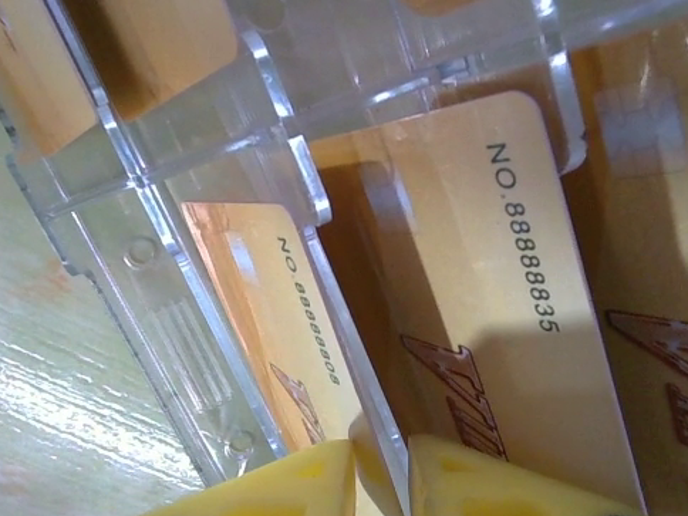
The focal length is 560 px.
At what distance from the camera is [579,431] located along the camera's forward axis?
73mm

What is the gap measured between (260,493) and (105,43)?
3.07 inches

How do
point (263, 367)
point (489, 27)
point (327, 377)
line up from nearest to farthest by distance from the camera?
point (489, 27), point (327, 377), point (263, 367)

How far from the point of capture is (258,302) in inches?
4.07

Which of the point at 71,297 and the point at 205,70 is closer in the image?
the point at 205,70

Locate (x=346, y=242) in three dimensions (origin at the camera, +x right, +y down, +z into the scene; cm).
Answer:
(0.0, -0.3, 9.1)

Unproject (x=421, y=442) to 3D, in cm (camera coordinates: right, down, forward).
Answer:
(1.2, 2.9, 8.6)

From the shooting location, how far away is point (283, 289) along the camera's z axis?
89 millimetres

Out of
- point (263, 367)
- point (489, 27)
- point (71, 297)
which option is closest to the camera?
point (489, 27)

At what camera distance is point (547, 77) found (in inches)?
2.41

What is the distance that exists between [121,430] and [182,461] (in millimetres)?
19

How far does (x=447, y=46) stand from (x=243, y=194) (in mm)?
40

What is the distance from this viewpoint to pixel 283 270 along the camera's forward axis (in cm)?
8.6

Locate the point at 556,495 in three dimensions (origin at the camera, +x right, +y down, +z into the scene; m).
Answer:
(0.027, 0.030, 0.069)

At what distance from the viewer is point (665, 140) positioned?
0.059 m

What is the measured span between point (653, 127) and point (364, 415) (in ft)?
0.182

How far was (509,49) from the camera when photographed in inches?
2.51

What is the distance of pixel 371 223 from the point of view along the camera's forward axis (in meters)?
0.085

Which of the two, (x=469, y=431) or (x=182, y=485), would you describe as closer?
(x=469, y=431)

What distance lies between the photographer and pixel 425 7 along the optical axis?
0.070 metres

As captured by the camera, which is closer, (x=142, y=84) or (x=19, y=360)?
(x=142, y=84)
